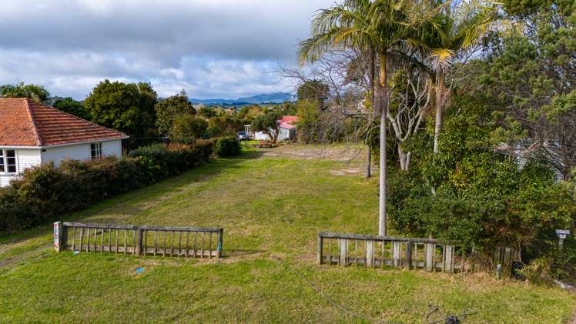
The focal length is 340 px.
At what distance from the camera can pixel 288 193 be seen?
613 inches

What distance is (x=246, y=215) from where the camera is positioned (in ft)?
39.2

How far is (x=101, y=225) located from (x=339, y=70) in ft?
26.6

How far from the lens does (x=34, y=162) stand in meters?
15.1

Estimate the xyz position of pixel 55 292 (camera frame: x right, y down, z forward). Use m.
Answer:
(-4.33, 2.44, 6.36)

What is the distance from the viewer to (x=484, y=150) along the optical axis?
7.54 m

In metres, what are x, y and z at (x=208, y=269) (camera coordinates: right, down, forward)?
(-1.72, 2.33, 7.37)

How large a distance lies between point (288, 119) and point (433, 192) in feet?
145

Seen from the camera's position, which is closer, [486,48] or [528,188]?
[528,188]

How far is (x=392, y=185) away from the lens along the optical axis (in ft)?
29.7

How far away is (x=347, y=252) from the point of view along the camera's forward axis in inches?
296

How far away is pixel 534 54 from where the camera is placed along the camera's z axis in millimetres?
7121

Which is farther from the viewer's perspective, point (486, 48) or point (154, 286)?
point (486, 48)

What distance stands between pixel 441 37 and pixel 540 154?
3431mm

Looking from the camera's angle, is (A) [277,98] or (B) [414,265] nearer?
(B) [414,265]

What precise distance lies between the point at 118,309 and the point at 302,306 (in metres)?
3.09

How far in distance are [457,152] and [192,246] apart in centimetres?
684

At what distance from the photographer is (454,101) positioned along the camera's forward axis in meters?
8.80

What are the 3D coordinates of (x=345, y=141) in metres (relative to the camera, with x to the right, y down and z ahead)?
(2.28, -0.79, 13.55)

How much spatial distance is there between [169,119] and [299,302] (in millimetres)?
27905

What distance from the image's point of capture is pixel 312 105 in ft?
50.4

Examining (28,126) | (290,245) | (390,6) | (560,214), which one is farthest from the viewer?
(28,126)

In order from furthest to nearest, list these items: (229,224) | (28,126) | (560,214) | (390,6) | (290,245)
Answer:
(28,126) → (229,224) → (290,245) → (390,6) → (560,214)
